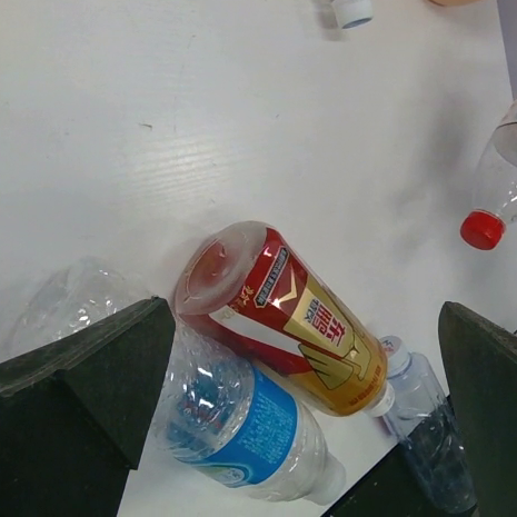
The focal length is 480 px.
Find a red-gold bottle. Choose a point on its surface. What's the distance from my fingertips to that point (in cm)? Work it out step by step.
Where the fingertips would meet: pixel (303, 309), depth ≈ 14.9 cm
Red-gold bottle: pixel (291, 317), depth ≈ 27.2 cm
Forward = object depth − fingertip depth = 27.2 − 14.9 = 12.3 cm
Right of the fingertips ≈ -1.0 cm
Down from the fingertips ≈ 1.8 cm
Distance = √(forward² + right² + down²) = √(12.3² + (-1.0)² + 1.8²) = 12.5 cm
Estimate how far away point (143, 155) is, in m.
0.285
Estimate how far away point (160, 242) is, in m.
0.288
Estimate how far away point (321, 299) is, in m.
0.291
